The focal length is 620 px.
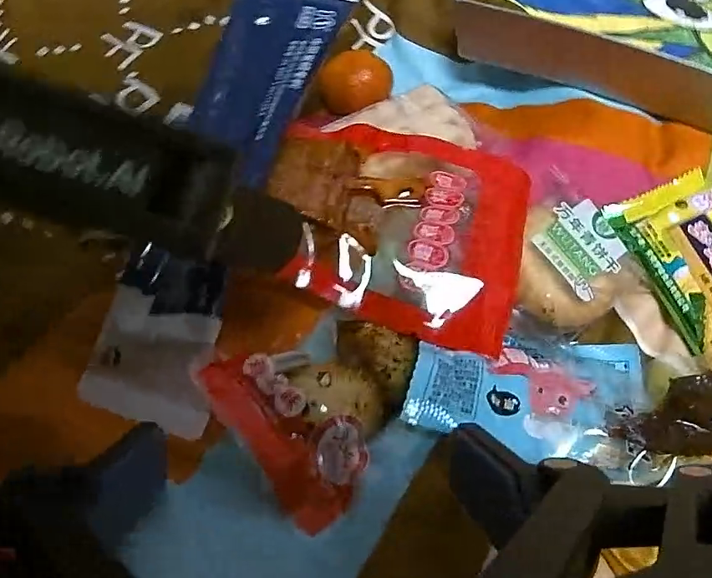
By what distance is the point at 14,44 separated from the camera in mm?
271

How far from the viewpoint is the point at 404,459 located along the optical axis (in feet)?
0.579

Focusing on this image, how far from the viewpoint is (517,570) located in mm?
66

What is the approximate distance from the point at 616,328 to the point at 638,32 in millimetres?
200

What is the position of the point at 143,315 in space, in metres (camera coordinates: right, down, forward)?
(-0.066, 0.008, 0.184)

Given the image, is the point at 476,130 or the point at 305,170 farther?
the point at 476,130

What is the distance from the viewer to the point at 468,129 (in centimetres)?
23.8

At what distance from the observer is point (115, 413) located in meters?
0.176

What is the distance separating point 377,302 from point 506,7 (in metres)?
0.173

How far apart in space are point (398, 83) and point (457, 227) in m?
0.149

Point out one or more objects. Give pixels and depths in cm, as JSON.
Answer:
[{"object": "small red cookie packet", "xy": [295, 423], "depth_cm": 17.5}]

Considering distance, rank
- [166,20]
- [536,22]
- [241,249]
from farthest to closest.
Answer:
1. [166,20]
2. [536,22]
3. [241,249]

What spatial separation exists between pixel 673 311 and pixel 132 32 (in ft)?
0.948

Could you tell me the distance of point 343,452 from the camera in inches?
6.82

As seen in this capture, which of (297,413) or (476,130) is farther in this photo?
(476,130)

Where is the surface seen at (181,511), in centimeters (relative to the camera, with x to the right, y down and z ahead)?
(-4.5, 5.9, 15.2)

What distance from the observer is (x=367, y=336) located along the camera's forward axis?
0.647 ft

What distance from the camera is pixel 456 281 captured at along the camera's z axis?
0.198 m
